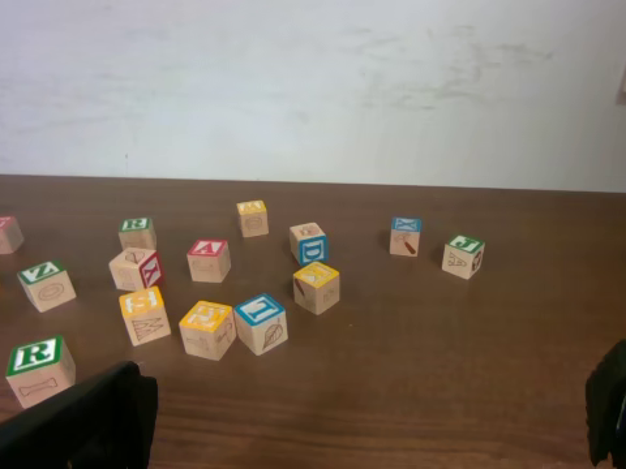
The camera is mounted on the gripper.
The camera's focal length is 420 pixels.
Checking: how far is the surface at (217,330) from the surface at (239,194)? [inches] Straight line: 12.3 inches.
please estimate depth for the surface at (239,194)
[inches] That's 24.0 inches.
How far is the surface at (112,69) from where the picture was taken? [inches] Estimated at 23.4 inches.
The surface at (211,151) is further than the surface at (391,442) by how much? [inches] Approximately 14.6 inches.
Give the depth of the surface at (217,330) relative to the camera. [inches] 12.9 inches from the camera.
